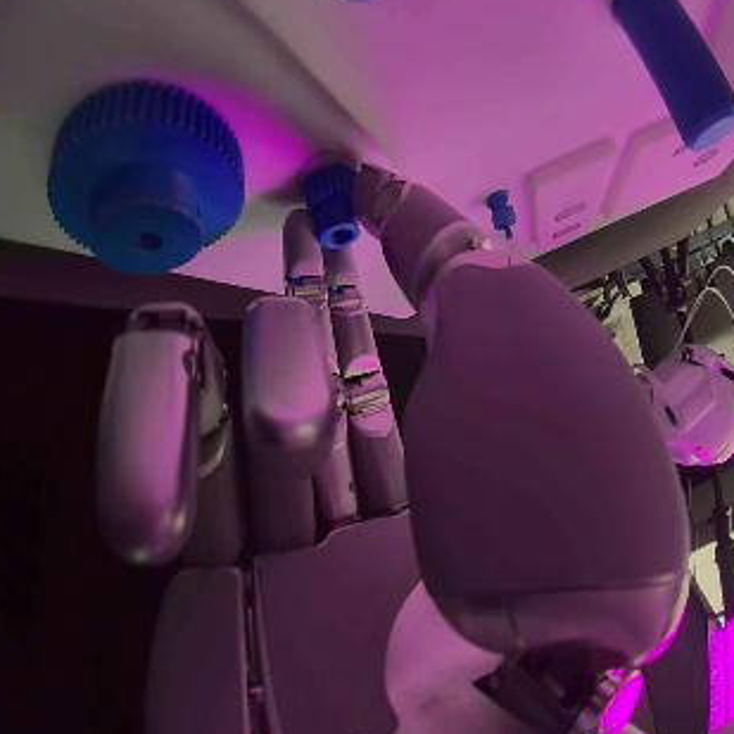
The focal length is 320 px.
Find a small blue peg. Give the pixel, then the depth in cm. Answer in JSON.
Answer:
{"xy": [331, 203], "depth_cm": 10.6}

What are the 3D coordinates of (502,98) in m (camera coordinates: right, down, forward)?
(0.041, -0.068, 0.079)

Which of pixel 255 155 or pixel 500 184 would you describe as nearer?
pixel 255 155

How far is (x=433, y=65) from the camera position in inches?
2.57

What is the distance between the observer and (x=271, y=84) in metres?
0.072

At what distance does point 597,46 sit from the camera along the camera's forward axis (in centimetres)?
5.7

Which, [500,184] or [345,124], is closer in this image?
[345,124]

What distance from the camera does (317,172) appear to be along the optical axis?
0.343ft

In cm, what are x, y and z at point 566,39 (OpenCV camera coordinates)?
(5.2, -7.1, 5.6)

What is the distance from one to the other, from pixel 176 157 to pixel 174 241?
22 mm

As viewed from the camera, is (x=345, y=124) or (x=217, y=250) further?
(x=217, y=250)

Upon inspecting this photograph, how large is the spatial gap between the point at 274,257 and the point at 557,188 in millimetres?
158

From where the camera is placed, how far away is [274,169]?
103 millimetres

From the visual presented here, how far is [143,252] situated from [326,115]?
0.216 feet

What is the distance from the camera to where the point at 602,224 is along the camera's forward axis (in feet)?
0.760

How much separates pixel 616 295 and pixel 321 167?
61.28 inches

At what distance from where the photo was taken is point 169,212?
0.073m

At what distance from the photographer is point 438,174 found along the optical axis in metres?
0.128
